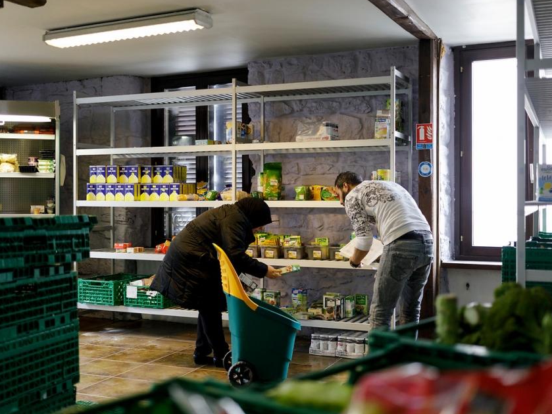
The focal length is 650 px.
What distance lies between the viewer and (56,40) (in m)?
5.47

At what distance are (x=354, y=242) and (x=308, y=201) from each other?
3.04ft

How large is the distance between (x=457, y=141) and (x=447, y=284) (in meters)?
1.34

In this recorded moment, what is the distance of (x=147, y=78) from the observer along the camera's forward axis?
7.60 meters

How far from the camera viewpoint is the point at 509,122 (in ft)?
19.5

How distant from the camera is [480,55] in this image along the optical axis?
5988mm

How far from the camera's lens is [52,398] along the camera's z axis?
2832 millimetres

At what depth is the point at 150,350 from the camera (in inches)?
228

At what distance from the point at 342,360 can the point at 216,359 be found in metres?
1.10

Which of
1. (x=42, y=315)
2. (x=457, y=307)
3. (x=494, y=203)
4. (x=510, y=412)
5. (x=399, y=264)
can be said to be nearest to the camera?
(x=510, y=412)

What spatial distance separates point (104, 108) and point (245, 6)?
332 cm

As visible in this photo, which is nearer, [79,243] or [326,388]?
[326,388]

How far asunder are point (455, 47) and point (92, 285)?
14.1 feet

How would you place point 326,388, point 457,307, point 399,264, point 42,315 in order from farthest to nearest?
point 399,264 > point 42,315 > point 457,307 > point 326,388

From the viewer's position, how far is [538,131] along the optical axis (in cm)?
465

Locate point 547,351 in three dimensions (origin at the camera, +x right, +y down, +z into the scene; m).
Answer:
(0.53, 0.28, 1.27)

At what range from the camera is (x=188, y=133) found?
736cm

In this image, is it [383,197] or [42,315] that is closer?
[42,315]

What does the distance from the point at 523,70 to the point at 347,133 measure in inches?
144

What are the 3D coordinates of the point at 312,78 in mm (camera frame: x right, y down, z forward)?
(365, -1272, 6409)

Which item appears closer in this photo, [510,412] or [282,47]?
[510,412]

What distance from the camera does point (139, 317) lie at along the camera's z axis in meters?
7.38

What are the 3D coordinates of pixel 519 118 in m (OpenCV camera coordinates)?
(0.95, -0.35, 2.55)
